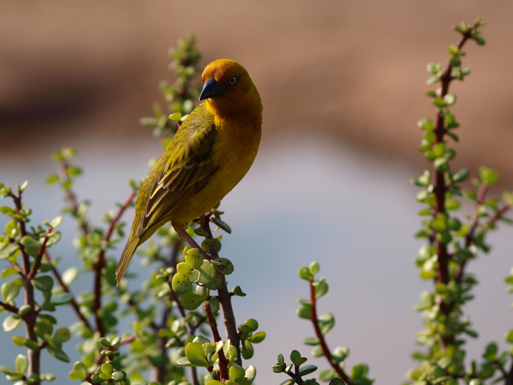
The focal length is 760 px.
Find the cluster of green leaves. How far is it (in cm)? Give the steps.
Location: (177, 90)
Opposite edges: (162, 143), (194, 36)
Size in the image = sqrt((194 - 162)^2 + (143 - 36)^2) = 112 px
Physical size: about 7.6 cm
Depth = focal length * physical size / size in the image = 760 * 7.6 / 112 = 51.6 cm
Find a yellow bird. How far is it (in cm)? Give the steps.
Location: (200, 157)
Opposite edges: (119, 284), (250, 77)
Size in the image = sqrt((250 - 119)^2 + (284 - 77)^2) = 245 px
Physical size: about 16.6 cm
Depth = focal length * physical size / size in the image = 760 * 16.6 / 245 = 51.5 cm
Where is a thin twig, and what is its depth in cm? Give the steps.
Location: (443, 188)
Opposite edges: (443, 344), (469, 29)
Size in the image = sqrt((469 - 443)^2 + (344 - 29)^2) = 316 px
Physical size: about 18.9 cm
Depth = focal length * physical size / size in the image = 760 * 18.9 / 316 = 45.5 cm
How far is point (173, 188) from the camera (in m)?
0.515
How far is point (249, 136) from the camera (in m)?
0.517
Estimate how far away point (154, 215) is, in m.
0.515
